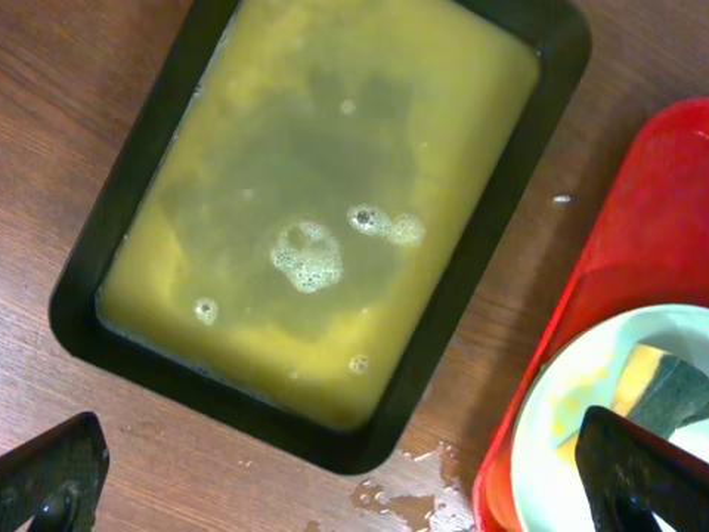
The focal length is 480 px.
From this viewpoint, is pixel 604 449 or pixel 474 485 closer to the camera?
pixel 604 449

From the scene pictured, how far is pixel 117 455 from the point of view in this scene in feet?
0.900

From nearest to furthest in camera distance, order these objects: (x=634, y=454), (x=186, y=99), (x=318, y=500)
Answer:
(x=634, y=454) < (x=186, y=99) < (x=318, y=500)

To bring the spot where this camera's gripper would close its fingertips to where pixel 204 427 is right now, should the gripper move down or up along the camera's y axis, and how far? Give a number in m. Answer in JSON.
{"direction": "down", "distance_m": 0.061}

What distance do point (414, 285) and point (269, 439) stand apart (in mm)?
118

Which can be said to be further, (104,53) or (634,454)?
(104,53)

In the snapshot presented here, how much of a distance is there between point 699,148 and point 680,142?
0.014 metres

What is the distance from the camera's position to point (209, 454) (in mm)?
280

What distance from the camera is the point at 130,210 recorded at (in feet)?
0.848

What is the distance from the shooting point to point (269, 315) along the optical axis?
0.277 meters

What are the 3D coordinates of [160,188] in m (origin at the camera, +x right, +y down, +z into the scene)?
(-0.109, -0.043, 0.266)

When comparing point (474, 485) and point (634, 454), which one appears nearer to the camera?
point (634, 454)

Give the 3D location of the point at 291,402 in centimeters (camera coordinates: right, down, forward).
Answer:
(-3.7, 8.0, 28.1)

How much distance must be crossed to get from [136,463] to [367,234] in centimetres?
19.0

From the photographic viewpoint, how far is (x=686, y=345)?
0.998ft

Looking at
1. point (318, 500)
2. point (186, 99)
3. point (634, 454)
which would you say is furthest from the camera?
point (318, 500)

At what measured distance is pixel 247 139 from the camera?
0.887 ft

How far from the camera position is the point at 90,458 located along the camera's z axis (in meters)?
0.089

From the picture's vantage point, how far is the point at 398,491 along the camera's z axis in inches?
11.60

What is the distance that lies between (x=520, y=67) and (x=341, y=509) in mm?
287

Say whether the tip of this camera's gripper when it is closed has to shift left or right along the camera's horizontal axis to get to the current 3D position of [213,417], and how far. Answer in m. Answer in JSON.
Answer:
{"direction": "left", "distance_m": 0.070}

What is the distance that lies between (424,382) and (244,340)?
105mm

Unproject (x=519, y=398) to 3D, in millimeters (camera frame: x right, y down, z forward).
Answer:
(97, 78, 283)

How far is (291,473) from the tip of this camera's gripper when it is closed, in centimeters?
21.5

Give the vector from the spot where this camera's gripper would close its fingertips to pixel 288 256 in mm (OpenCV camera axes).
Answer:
(-35, -40, 181)

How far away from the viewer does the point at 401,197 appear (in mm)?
282

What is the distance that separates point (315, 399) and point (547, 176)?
0.194 m
